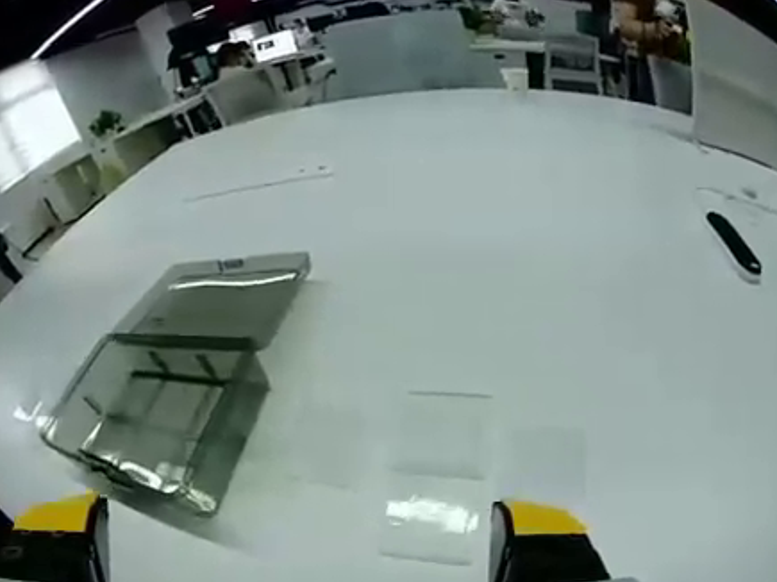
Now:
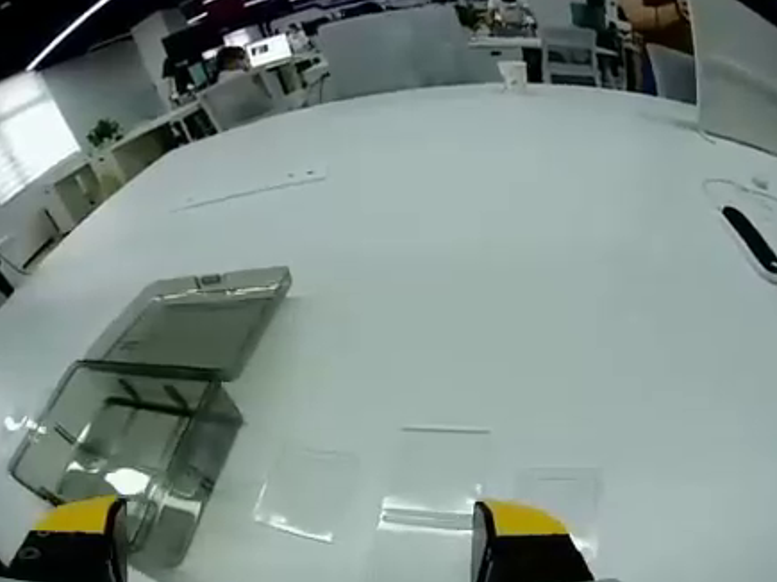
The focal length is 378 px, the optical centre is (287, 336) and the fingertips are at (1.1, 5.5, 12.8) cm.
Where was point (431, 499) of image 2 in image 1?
[439, 453]
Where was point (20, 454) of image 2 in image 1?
[52, 421]
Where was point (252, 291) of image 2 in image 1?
[274, 275]
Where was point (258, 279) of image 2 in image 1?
[280, 263]
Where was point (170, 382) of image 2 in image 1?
[202, 353]
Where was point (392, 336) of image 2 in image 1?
[402, 316]
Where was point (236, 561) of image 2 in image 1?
[265, 511]
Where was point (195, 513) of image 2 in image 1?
[227, 469]
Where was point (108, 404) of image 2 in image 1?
[134, 377]
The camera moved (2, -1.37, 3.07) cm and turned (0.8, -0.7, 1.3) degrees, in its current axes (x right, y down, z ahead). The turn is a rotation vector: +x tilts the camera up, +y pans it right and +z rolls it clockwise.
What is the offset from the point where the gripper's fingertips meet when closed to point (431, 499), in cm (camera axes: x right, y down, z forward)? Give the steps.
Match in image 1: (439, 453)
Lens distortion: too large to triangulate
Depth: about 17.0 cm
Right of the camera: about 7.4 cm
Down from the camera: about 8.3 cm
From the fingertips = (right, down, depth) - fingertips = (7.4, 8.3, 17.0) - (1.1, 5.5, 12.8) = (6.3, 2.8, 4.2) cm
Would closing now pinch that exact spot? no
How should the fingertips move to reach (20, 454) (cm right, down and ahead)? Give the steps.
Match in image 1: (52, 421)
Lens distortion: too large to triangulate
Depth: about 23.1 cm
Right of the camera: about -21.0 cm
Down from the camera: about 9.3 cm
From the fingertips = (right, down, depth) - fingertips = (-21.0, 9.3, 23.1) - (1.1, 5.5, 12.8) = (-22.1, 3.8, 10.3) cm
Would closing now pinch that exact spot? no
